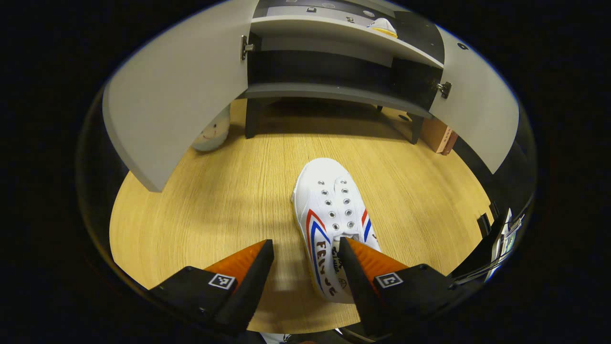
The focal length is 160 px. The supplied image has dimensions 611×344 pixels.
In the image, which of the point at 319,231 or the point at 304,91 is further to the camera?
the point at 304,91

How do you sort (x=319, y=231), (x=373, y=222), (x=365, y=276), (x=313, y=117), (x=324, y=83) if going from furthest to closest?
1. (x=313, y=117)
2. (x=324, y=83)
3. (x=373, y=222)
4. (x=319, y=231)
5. (x=365, y=276)

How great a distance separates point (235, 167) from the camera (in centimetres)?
26.1

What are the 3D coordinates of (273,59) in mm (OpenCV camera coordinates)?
(-92, -372, 326)

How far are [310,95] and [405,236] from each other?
31.3 cm

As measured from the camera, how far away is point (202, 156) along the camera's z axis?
0.276 meters

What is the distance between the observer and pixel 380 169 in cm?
28.1

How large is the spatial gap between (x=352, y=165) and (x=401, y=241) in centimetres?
18.1

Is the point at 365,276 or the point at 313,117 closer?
the point at 365,276

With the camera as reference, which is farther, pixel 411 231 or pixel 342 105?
pixel 342 105

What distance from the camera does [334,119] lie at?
0.414m

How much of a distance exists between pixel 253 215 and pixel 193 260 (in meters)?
0.128

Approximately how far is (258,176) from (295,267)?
0.173 meters

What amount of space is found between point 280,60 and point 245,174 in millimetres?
386

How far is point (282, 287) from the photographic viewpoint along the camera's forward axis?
0.133 m

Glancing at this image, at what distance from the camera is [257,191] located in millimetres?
230

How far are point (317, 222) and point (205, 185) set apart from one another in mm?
207

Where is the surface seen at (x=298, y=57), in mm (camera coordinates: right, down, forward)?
(-18, -383, 330)

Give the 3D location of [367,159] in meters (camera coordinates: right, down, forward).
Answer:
(0.131, -0.029, 0.300)

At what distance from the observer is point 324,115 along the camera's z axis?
16.68 inches

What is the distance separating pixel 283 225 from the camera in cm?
19.4

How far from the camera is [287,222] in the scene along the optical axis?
198 millimetres

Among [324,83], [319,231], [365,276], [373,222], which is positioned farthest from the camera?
[324,83]
